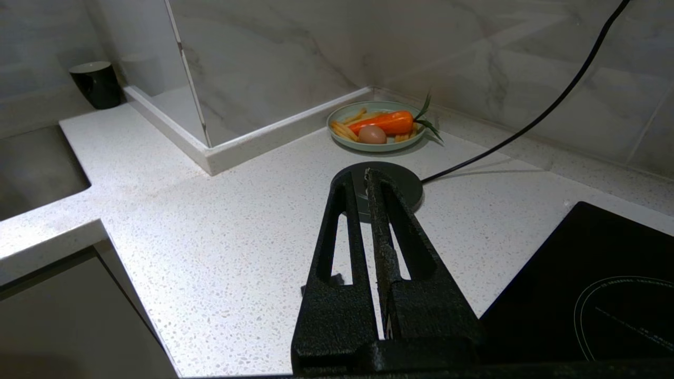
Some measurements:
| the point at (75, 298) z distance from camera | 0.536 m |
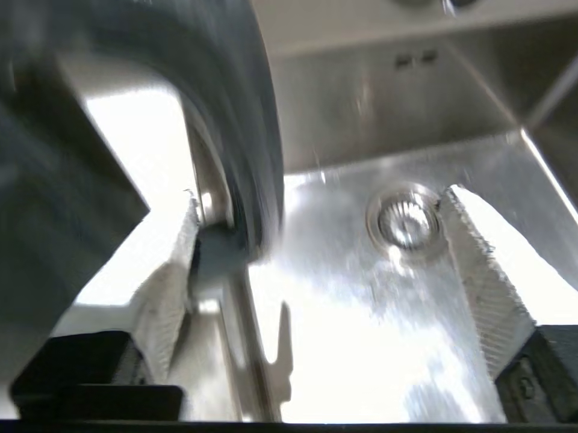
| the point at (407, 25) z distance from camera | 0.398 m |
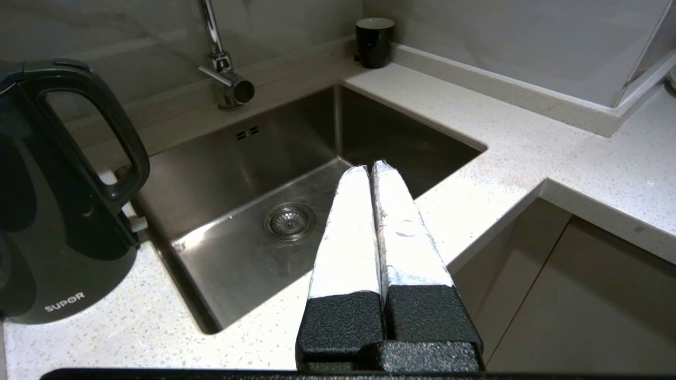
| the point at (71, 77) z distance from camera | 0.288 m |
